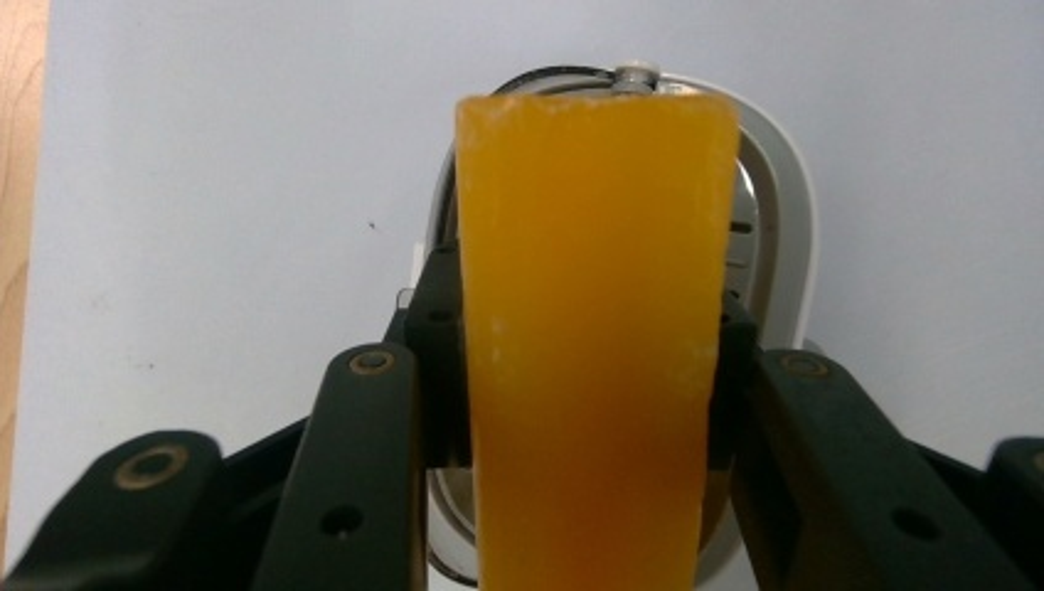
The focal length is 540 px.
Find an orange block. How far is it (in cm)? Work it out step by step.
Pixel: (589, 247)
Edge pixels: (466, 338), (717, 338)
Span in the image = 717 - 466 = 251 px
Real span ≈ 3.5 cm
Distance from the camera = focal length × real span / span in the image = 540 × 3.5 / 251 = 7.5 cm
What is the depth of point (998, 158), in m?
0.153
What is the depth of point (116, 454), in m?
0.060
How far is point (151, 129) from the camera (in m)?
0.189
